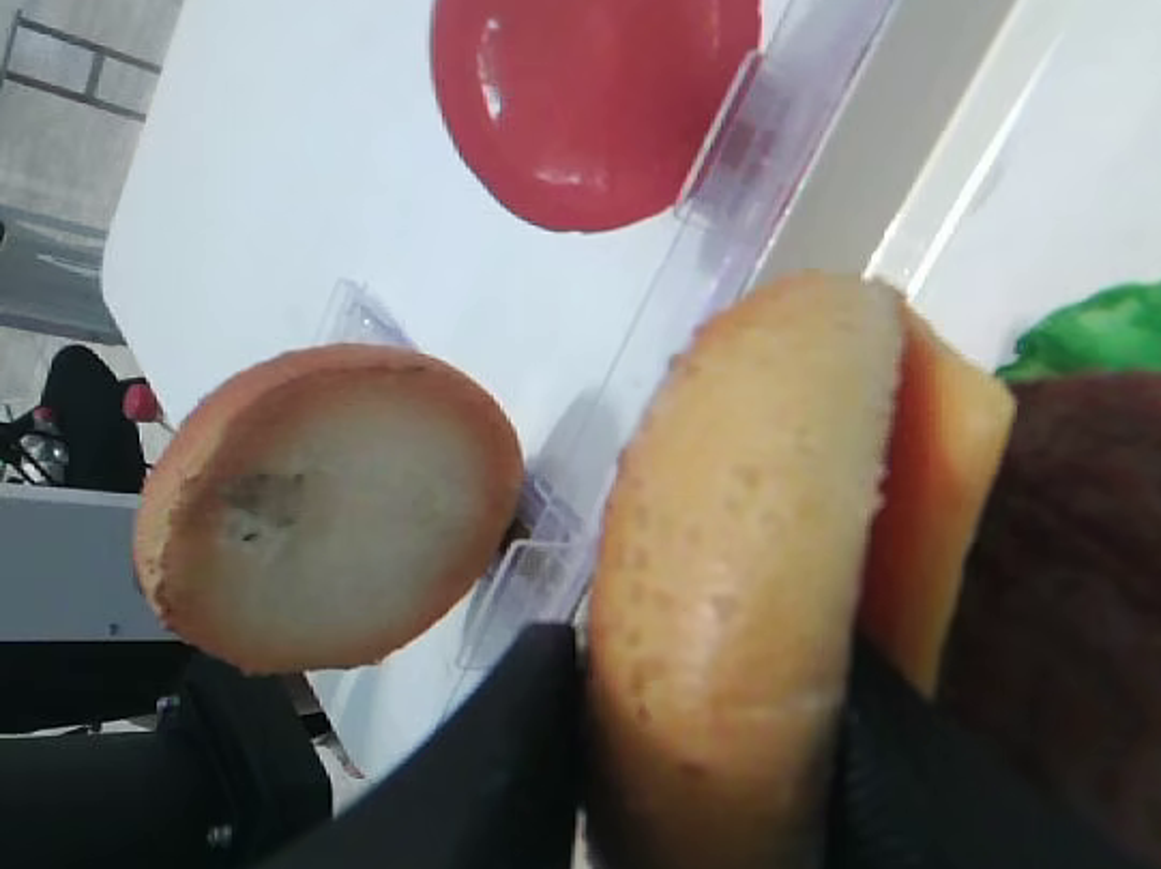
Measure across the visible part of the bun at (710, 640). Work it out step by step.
Real size ≈ 2.5 cm
Edges: (588, 621), (849, 663)
Size in the image = √((849 − 588)² + (663 − 621)²) = 264 px
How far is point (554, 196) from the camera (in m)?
0.239
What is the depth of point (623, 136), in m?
0.240
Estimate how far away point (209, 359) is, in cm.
47.6
